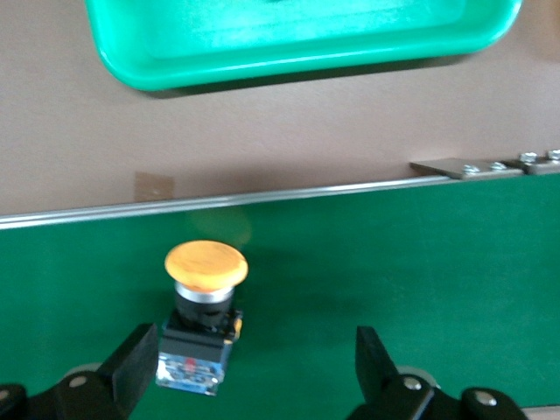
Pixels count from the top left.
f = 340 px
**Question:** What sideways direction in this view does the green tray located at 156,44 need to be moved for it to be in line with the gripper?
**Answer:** right

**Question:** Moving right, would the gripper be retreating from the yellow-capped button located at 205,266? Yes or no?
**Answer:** yes

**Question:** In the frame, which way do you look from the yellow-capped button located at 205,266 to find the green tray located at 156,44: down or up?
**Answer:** up

